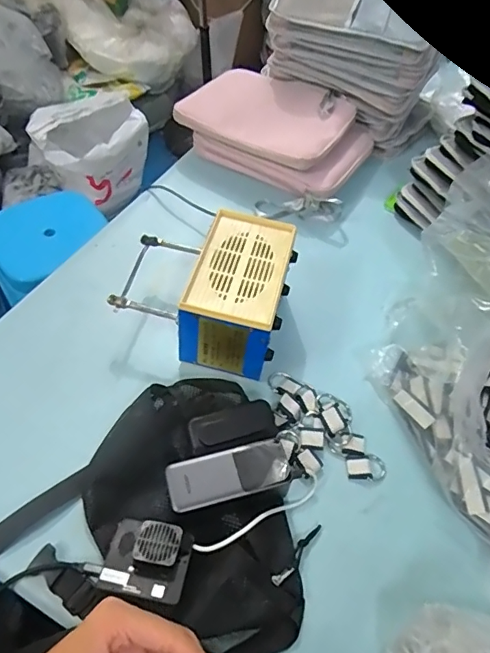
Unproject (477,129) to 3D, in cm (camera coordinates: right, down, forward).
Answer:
(36.3, -30.8, 76.3)

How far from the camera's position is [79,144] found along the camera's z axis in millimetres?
1651

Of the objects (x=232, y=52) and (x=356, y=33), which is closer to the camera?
(x=356, y=33)

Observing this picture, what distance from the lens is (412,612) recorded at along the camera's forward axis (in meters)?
0.49

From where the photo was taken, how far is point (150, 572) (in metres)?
0.46

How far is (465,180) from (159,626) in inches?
27.85

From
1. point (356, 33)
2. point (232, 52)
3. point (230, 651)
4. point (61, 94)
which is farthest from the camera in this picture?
point (232, 52)

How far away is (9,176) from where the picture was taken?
60.02 inches

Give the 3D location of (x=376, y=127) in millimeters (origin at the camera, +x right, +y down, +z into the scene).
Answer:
(254, -385, 944)

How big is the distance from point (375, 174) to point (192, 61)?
1.51 m

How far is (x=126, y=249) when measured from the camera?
78.0cm

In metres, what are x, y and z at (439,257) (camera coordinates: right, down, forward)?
(0.289, -0.103, 0.725)

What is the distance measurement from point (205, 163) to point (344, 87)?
0.31 m

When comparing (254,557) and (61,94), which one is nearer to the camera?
(254,557)

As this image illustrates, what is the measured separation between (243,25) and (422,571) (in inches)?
101.48

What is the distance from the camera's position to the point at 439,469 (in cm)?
56.3

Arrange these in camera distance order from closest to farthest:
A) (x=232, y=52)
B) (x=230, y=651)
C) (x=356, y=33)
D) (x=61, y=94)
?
(x=230, y=651)
(x=356, y=33)
(x=61, y=94)
(x=232, y=52)

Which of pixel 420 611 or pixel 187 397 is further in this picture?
pixel 187 397

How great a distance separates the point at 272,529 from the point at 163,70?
2023 millimetres

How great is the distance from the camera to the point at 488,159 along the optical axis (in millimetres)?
739

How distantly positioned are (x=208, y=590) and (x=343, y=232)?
59.7cm

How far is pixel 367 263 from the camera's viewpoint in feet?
2.64

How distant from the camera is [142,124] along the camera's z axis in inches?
67.09
